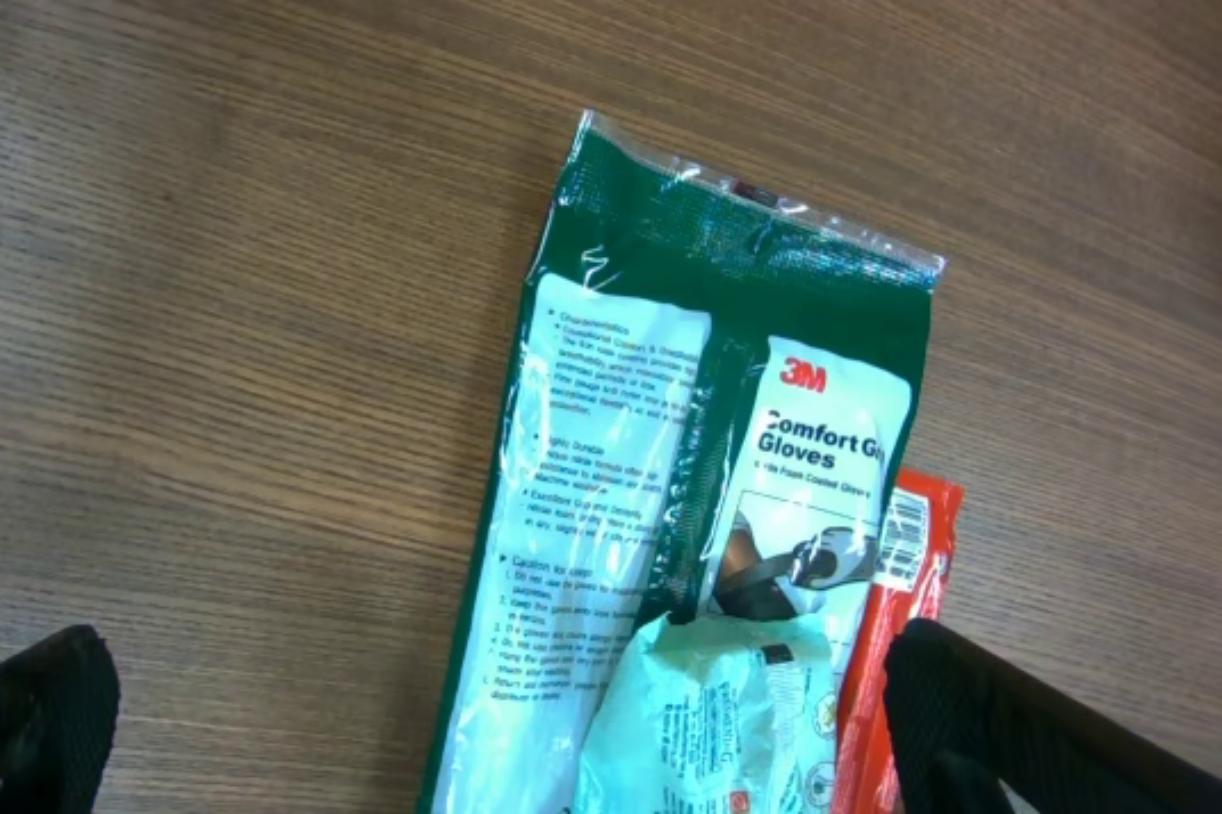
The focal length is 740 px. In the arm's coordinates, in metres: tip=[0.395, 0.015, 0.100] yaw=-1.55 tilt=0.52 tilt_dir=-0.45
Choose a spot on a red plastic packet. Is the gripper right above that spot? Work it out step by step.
Red plastic packet: pixel (903, 598)
Going straight down, the gripper lands at: (393, 528)
Error right in the image ≈ 0.164 m
Error up in the image ≈ -0.025 m
Image right, in the arm's axes = (cos(yaw), sin(yaw)) = (cos(-1.55), sin(-1.55)) = (0.021, -1.000)
Image up, in the arm's axes = (-sin(yaw), cos(yaw)) = (1.000, 0.021)
Move = error right × image right + error up × image up = 0.164 × (0.021, -1.000) + (-0.025) × (1.000, 0.021) = (-0.022, -0.165) m
Goal = tip + move = (0.395, 0.015) + (-0.022, -0.165) = (0.373, -0.150) m
Length of the move = √((-0.022)² + (-0.165)²) = 0.166 m
Lined up (within 0.02 m)? 0.166 ≥ 0.02, so no
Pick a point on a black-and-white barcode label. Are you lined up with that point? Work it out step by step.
Black-and-white barcode label: pixel (903, 525)
Going straight down, the gripper lands at: (393, 528)
Error right in the image ≈ 0.163 m
Error up in the image ≈ -0.002 m
Image right, in the arm's axes = (cos(yaw), sin(yaw)) = (cos(-1.55), sin(-1.55)) = (0.021, -1.000)
Image up, in the arm's axes = (-sin(yaw), cos(yaw)) = (1.000, 0.021)
Move = error right × image right + error up × image up = 0.163 × (0.021, -1.000) + (-0.002) × (1.000, 0.021) = (0.001, -0.163) m
Goal = tip + move = (0.395, 0.015) + (0.001, -0.163) = (0.396, -0.148) m
Length of the move = √(0.001² + (-0.163)²) = 0.163 m
Lined up (within 0.02 m)? 0.163 ≥ 0.02, so no
